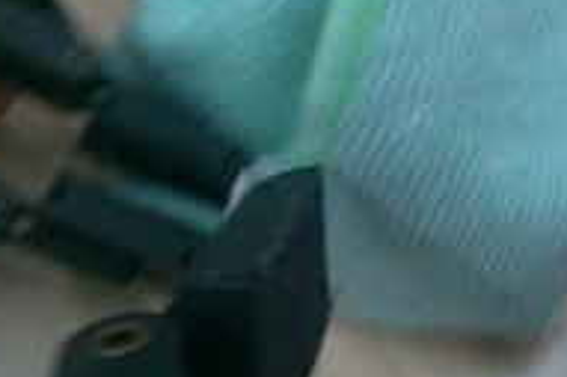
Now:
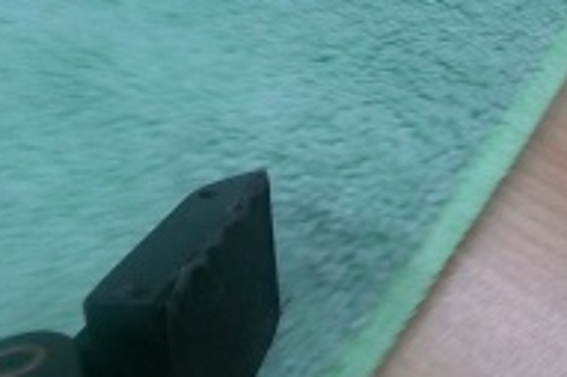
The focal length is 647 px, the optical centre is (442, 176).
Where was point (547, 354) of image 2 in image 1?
out of view
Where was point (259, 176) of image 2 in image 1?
on the gripper
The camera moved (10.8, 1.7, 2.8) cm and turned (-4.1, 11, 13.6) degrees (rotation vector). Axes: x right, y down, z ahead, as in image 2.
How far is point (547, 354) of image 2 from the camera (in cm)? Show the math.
In image 1: out of view, so can't triangulate
Estimated depth ≈ 10.6 cm
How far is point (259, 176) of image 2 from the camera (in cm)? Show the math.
In image 1: it moves with the camera, so can't triangulate
Estimated depth ≈ 9.1 cm
